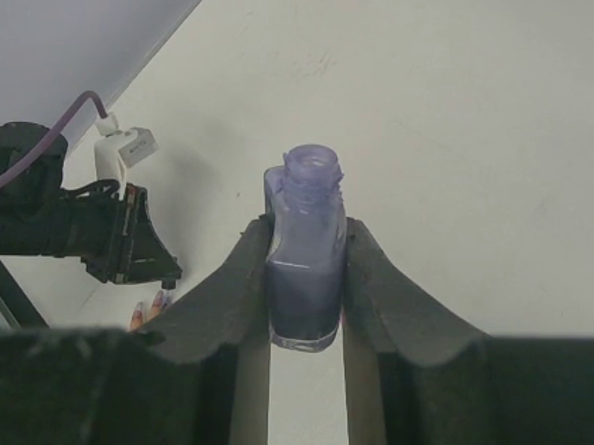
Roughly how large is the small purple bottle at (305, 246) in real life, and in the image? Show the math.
True size ≈ 4.7 cm
Edge pixels: (303, 146), (308, 350)
Size in pixels = √((308 − 303)² + (350 − 146)²) = 204 px
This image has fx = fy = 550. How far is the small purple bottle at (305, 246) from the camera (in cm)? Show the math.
Depth = focal length × true size ÷ size in pixels = 550 × 4.7 ÷ 204 = 12.7 cm
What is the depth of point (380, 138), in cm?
63.2
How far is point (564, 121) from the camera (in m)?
0.562
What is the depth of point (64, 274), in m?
0.714
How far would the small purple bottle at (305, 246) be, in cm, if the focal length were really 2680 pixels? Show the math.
Depth = focal length × true size ÷ size in pixels = 2680 × 4.7 ÷ 204 = 61.7 cm
